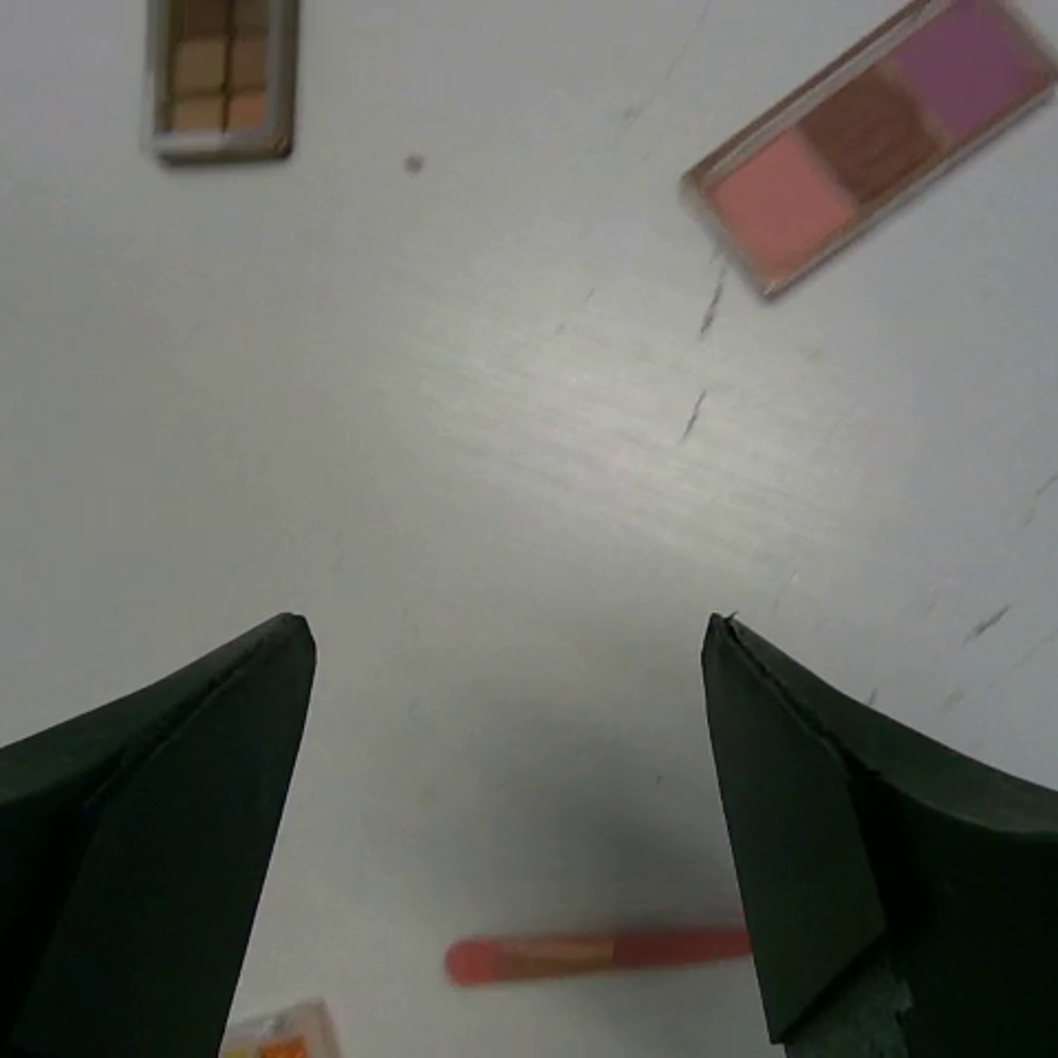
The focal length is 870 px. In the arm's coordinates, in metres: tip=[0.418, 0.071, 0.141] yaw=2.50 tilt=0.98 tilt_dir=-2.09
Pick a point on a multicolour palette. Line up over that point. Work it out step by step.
Multicolour palette: at (951, 71)
Going straight down, the gripper lands at: (594, 625)
Offset right in the image ≈ 0.108 m
Offset up in the image ≈ 0.166 m
Image right, in the arm's axes = (cos(yaw), sin(yaw)) = (cos(2.50), sin(2.50)) = (-0.801, 0.598)
Image up, in the arm's axes = (-sin(yaw), cos(yaw)) = (-0.598, -0.801)
Move = offset right * image right + offset up * image up = 0.108 * (-0.801, 0.598) + 0.166 * (-0.598, -0.801) = (-0.186, -0.068) m
Target = tip + move = (0.418, 0.071) + (-0.186, -0.068) = (0.232, 0.003) m
Distance to move = sqrt((-0.186)^2 + (-0.068)^2) = 0.198 m
Already lined up (within 0.02 m)? 0.198 >= 0.02, so no
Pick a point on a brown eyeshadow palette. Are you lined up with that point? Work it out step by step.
Brown eyeshadow palette: at (221, 54)
Going straight down, the gripper lands at: (594, 625)
Offset right in the image ≈ -0.129 m
Offset up in the image ≈ 0.197 m
Image right, in the arm's axes = (cos(yaw), sin(yaw)) = (cos(2.50), sin(2.50)) = (-0.801, 0.598)
Image up, in the arm's axes = (-sin(yaw), cos(yaw)) = (-0.598, -0.801)
Move = offset right * image right + offset up * image up = -0.129 * (-0.801, 0.598) + 0.197 * (-0.598, -0.801) = (-0.014, -0.235) m
Target = tip + move = (0.418, 0.071) + (-0.014, -0.235) = (0.404, -0.164) m
Distance to move = sqrt((-0.014)^2 + (-0.235)^2) = 0.235 m
Lined up (within 0.02 m)? 0.235 >= 0.02, so no
